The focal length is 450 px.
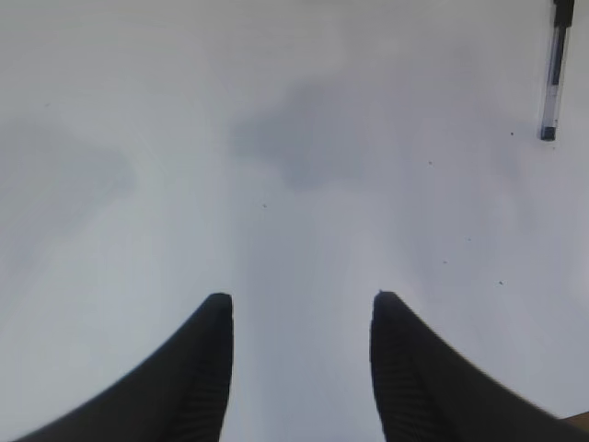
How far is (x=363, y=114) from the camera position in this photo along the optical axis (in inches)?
11.44

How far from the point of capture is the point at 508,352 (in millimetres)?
316

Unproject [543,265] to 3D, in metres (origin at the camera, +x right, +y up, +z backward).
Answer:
(0.176, -0.042, -0.323)

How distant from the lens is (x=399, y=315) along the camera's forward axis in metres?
0.10

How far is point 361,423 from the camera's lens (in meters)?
0.29

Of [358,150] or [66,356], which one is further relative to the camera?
[358,150]

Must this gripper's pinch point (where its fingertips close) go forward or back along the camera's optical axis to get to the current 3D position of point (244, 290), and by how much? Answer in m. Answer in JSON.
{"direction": "forward", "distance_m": 0.152}

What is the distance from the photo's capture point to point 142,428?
6.3 centimetres

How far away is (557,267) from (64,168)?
1.078 feet

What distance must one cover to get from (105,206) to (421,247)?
198mm

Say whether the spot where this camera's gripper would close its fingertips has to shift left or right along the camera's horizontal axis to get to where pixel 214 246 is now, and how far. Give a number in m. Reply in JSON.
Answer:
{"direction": "left", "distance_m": 0.050}

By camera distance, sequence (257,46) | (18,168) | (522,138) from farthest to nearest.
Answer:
(522,138), (257,46), (18,168)

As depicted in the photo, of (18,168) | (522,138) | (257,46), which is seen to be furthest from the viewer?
(522,138)

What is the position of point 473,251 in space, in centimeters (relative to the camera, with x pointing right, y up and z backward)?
(12.2, -3.1, -31.0)

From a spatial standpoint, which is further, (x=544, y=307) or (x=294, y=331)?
(x=544, y=307)

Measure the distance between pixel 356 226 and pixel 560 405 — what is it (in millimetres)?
203

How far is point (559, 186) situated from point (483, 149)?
0.07 meters

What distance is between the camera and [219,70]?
27.0 cm

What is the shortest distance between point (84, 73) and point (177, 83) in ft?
0.16

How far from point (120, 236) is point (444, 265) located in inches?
8.10

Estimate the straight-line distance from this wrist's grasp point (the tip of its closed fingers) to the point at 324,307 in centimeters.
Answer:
16.8

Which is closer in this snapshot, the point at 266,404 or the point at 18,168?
the point at 18,168

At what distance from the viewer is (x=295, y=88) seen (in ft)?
0.92

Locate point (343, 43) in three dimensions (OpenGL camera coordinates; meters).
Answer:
(0.031, 0.103, -0.287)

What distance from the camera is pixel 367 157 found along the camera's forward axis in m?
0.29

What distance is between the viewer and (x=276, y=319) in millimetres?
277

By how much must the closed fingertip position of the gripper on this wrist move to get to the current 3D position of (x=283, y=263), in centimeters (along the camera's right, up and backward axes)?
(-0.9, -0.4, -15.8)
